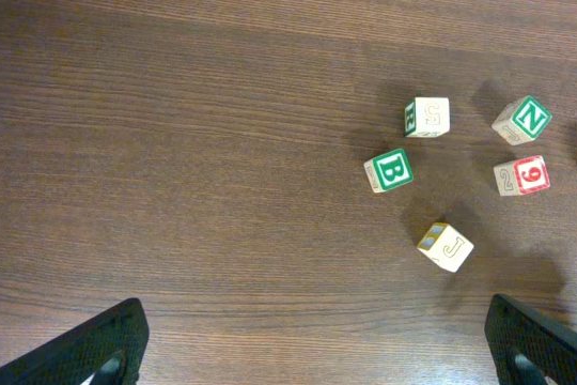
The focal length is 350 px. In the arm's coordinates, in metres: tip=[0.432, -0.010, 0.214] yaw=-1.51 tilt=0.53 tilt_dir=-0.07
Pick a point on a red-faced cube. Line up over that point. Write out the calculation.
Red-faced cube: pixel (521, 175)
Where the gripper would land: (299, 247)
Offset right in the image ≈ 0.196 m
Offset up in the image ≈ 0.066 m
Image right, in the arm's axes = (cos(yaw), sin(yaw)) = (cos(-1.51), sin(-1.51)) = (0.061, -0.998)
Image up, in the arm's axes = (-sin(yaw), cos(yaw)) = (0.998, 0.061)
Move = offset right · image right + offset up · image up = 0.196 · (0.061, -0.998) + 0.066 · (0.998, 0.061) = (0.078, -0.192) m
Target = tip + move = (0.432, -0.010) + (0.078, -0.192) = (0.510, -0.202) m
Distance to move = √(0.078² + (-0.192)²) = 0.207 m
Already lined up (within 0.02 m)? 0.207 ≥ 0.02, so no
